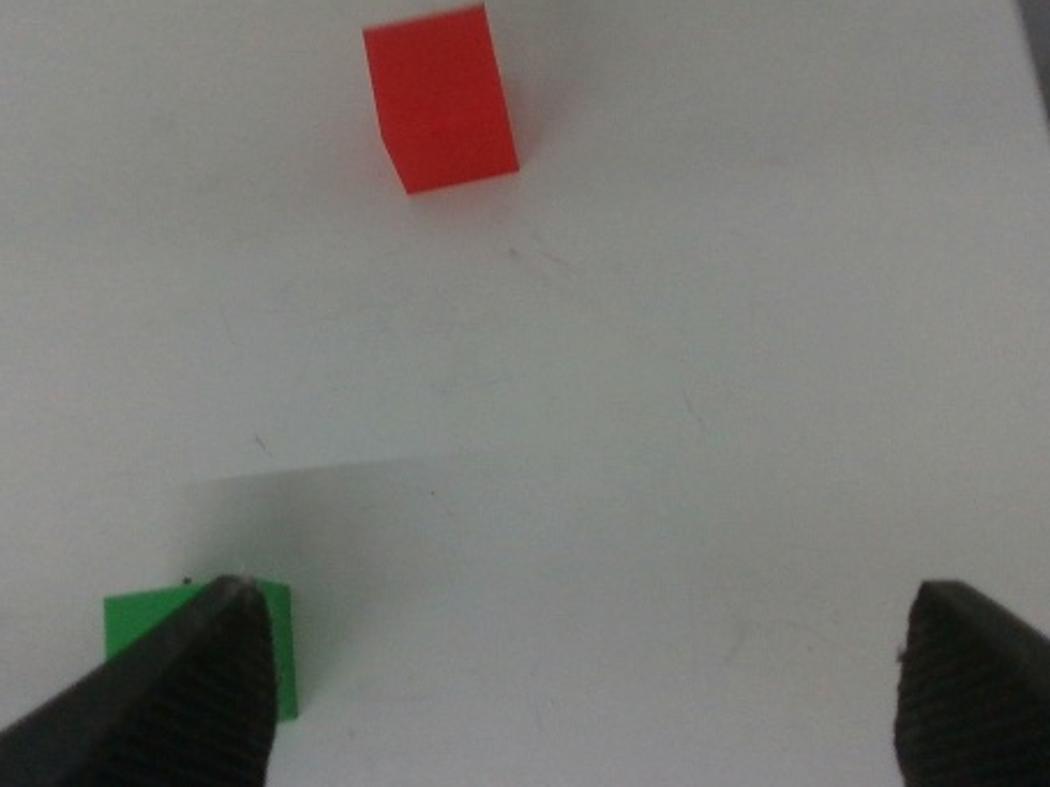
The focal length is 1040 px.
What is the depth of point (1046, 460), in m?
0.40
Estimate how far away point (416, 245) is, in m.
0.45
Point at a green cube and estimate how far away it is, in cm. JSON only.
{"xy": [132, 610], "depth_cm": 36.6}
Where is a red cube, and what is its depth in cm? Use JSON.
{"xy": [430, 56], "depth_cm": 40.2}
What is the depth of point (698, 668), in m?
0.39
